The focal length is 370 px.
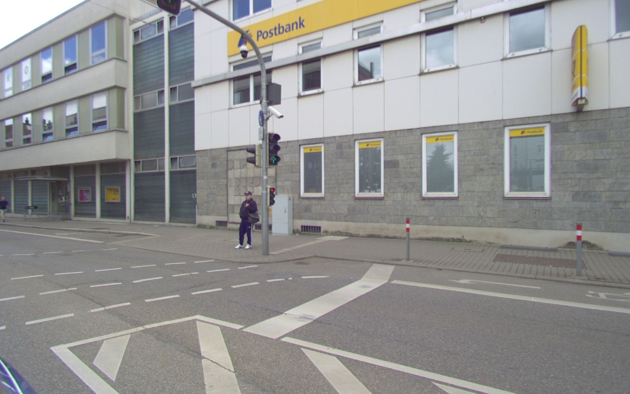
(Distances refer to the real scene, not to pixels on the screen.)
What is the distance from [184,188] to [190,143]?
228 cm

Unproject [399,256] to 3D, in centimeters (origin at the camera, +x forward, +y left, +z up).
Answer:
(922, -208, -143)

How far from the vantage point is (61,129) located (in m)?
24.2

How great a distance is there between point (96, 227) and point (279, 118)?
15946 mm

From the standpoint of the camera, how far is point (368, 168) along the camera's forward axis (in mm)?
12668

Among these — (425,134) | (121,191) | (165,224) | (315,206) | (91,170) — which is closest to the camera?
(425,134)

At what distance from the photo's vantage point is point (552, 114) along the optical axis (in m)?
9.73

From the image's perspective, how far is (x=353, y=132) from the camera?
41.8 ft

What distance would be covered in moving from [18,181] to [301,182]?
28654mm

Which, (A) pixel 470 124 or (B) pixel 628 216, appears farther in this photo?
(A) pixel 470 124

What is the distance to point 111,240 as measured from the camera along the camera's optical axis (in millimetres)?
14284

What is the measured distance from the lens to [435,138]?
11422 millimetres

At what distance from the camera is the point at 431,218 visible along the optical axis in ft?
37.4

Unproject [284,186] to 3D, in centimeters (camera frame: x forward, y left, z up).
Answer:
(1431, 118, 42)

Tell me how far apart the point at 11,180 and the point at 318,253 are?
32770mm

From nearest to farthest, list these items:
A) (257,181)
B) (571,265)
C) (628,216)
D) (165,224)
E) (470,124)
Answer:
1. (571,265)
2. (628,216)
3. (470,124)
4. (257,181)
5. (165,224)

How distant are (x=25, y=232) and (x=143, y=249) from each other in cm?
1139

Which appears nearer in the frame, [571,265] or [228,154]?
[571,265]

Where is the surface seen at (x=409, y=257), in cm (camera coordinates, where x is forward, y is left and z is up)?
(915, -229, -143)

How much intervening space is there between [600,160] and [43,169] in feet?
107

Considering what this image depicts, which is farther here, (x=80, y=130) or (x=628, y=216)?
(x=80, y=130)

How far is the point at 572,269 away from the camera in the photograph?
7588 mm

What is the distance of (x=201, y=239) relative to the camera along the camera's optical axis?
13524mm
